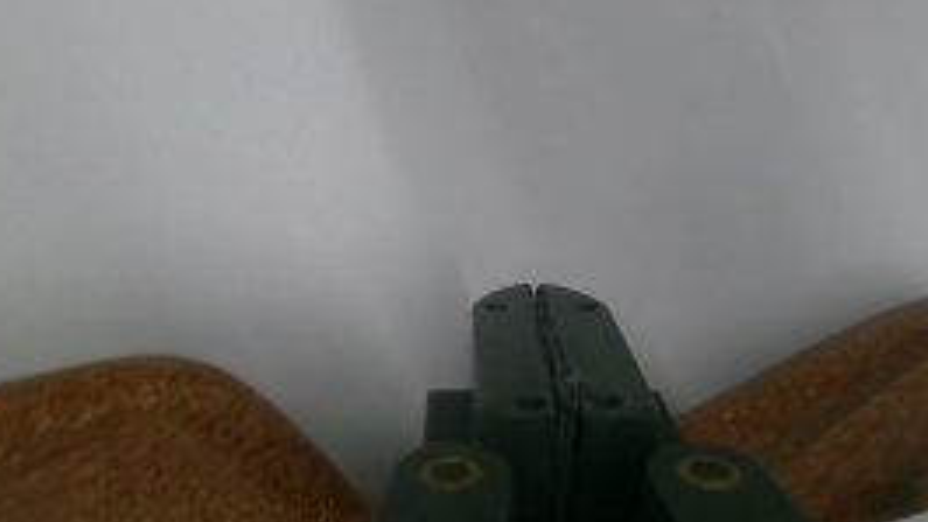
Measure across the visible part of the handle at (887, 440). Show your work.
True span ≈ 2.6 cm
Opposite edges: (836, 337), (922, 510)
Apparent span = √((922 − 836)² + (510 − 337)²) = 193 px
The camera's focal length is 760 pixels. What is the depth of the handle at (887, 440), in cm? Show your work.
Depth = focal length × true span / apparent span = 760 × 2.6 / 193 = 10.2 cm
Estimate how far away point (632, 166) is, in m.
0.125
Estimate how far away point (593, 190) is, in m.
0.124
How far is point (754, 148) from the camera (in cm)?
12.7
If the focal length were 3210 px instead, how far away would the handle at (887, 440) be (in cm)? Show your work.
Depth = focal length × true span / apparent span = 3210 × 2.6 / 193 = 43.2 cm
